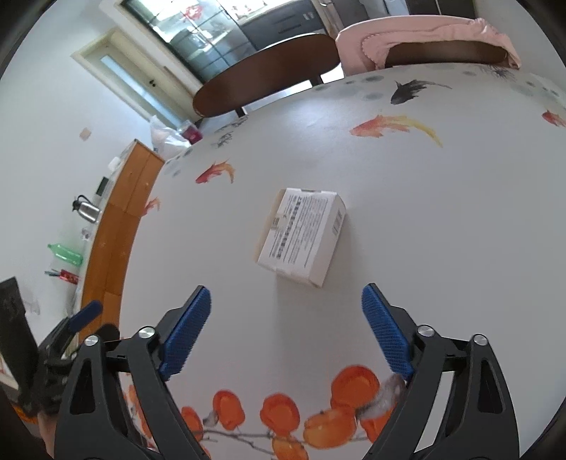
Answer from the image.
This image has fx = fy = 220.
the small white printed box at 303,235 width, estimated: 78 millimeters.
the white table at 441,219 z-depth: 193 millimeters.
